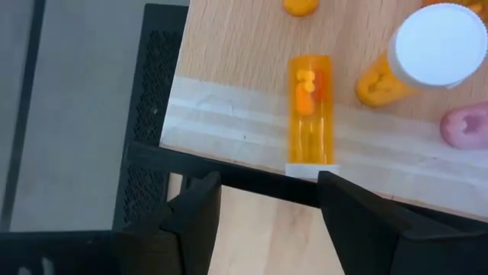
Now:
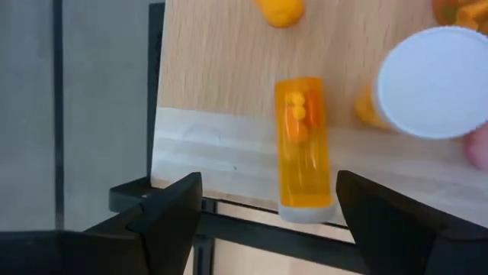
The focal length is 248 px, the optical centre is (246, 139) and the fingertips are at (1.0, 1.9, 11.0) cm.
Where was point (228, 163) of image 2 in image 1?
[238, 132]
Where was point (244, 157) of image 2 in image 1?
[254, 128]
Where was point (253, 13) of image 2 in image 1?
[274, 1]
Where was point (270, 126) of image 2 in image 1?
[281, 100]
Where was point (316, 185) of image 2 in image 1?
[322, 149]
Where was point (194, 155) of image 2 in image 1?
[206, 123]
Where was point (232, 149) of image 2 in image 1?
[244, 120]
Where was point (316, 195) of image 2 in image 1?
[321, 156]
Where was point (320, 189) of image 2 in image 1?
[325, 152]
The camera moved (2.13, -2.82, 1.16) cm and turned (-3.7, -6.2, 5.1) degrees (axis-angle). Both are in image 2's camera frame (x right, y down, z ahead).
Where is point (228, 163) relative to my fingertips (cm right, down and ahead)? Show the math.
Match in image 1: (238, 132)
Lens distortion: small
With the camera's turn undone = (238, 132) rotated by (3.7, 6.2, -5.1) degrees = (264, 115)
Disparity in y = 115 − 163 = -48 px
Pixels from centre = 115 − 139 = -24 px
Depth = (focal length × move down − pixels from centre × move ahead) / disparity = (248 × (-2.82) − (-24) × 1.16) / (-48) = (-699.36 − (-27.84)) / (-48) = -671.52 / (-48) = 14.0 cm
Right of the camera = (x − centre x) × depth / focal length = (228 − 246) × 14.0 / 248 = -1.0 cm
Down from the camera = (y − centre y) × depth / focal length = (163 − 139) × 14.0 / 248 = 1.4 cm
From the fingertips = (right, down, depth) − fingertips = (-1.0, 1.4, 14.0) − (1.0, 1.9, 11.0) = (-2.0, -0.5, 3.0) cm
If I closed now, would that point be between the fingertips? no
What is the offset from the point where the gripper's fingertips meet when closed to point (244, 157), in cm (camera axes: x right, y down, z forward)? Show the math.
Match in image 1: (254, 128)
Lens distortion: small
With the camera's turn undone = (254, 128) rotated by (3.7, 6.2, -5.1) degrees = (279, 110)
Disparity in y = 110 − 157 = -47 px
Pixels from centre = 110 − 139 = -29 px
Depth = (focal length × move down − pixels from centre × move ahead) / disparity = (248 × (-2.82) − (-29) × 1.16) / (-47) = (-699.36 − (-33.64)) / (-47) = -665.72 / (-47) = 14.2 cm
Right of the camera = (x − centre x) × depth / focal length = (244 − 246) × 14.2 / 248 = -0.1 cm
Down from the camera = (y − centre y) × depth / focal length = (157 − 139) × 14.2 / 248 = 1.0 cm
From the fingertips = (right, down, depth) − fingertips = (-0.1, 1.0, 14.2) − (1.0, 1.9, 11.0) = (-1.1, -0.9, 3.2) cm
If I closed now, would that point be between the fingertips? no
